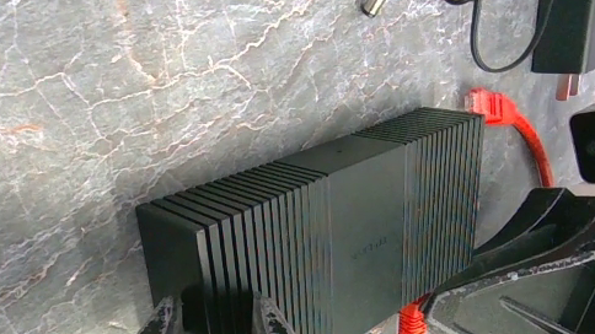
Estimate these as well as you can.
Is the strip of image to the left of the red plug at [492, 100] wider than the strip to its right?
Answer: yes
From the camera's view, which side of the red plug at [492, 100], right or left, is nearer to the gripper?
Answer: left
